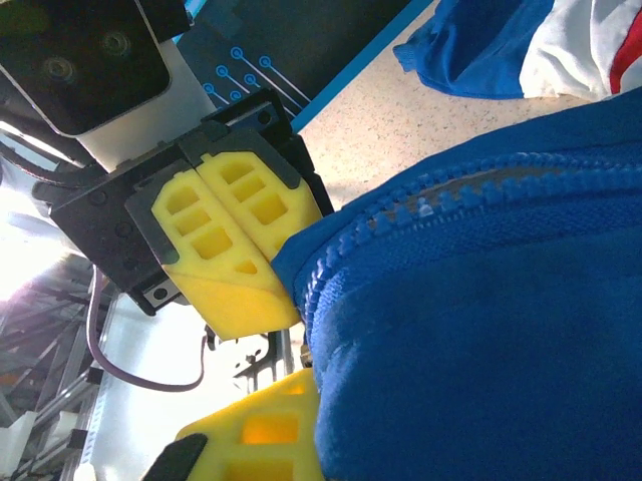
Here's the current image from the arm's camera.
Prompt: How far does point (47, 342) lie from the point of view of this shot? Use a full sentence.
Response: The distance between the camera and point (47, 342) comes out to 3225 mm.

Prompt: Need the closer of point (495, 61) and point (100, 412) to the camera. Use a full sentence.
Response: Point (495, 61) and point (100, 412) differ in depth, and the closer of them is point (495, 61).

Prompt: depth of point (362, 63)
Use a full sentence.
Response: The distance between the camera and point (362, 63) comes out to 572 mm.

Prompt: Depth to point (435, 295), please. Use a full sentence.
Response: From the viewpoint of this photo, point (435, 295) is 61 mm away.

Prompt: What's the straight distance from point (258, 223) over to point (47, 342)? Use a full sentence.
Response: As the crow flies, point (258, 223) to point (47, 342) is 3930 mm.

